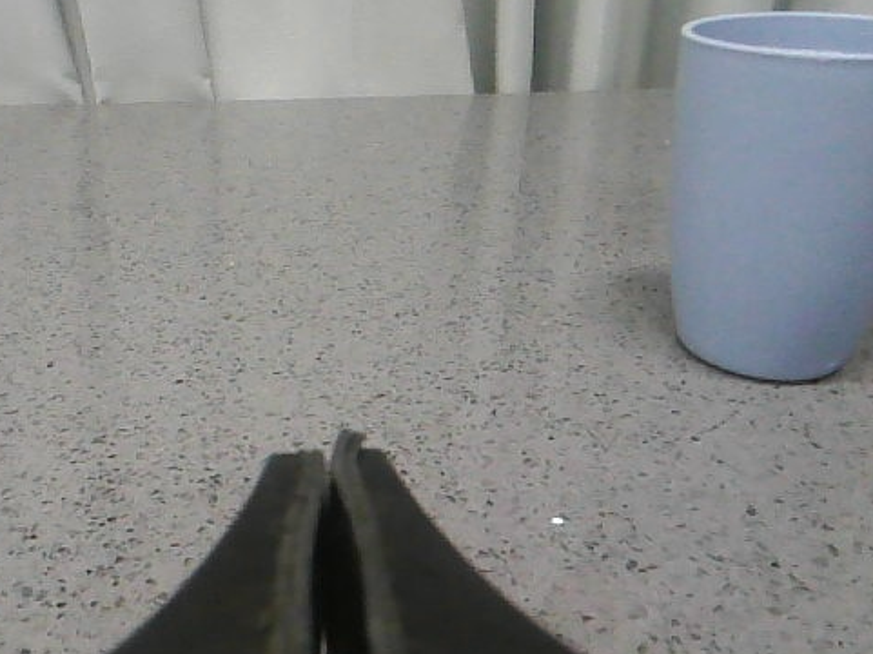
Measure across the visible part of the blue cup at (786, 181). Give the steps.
Actual size ≈ 12.0 cm
Edges: (786, 13), (786, 380)
Size in the image = 380 − 13 = 367 px
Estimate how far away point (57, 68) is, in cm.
65.3
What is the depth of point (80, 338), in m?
0.326
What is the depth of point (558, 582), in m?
0.210
